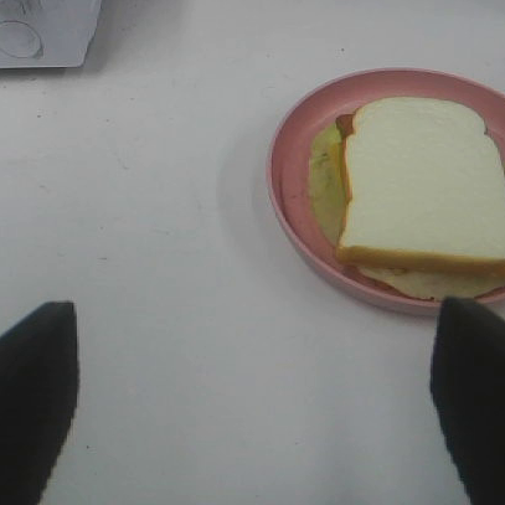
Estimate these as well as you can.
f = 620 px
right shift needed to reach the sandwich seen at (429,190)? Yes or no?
Yes.
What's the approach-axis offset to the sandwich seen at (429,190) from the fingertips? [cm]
Something like 25.3 cm.
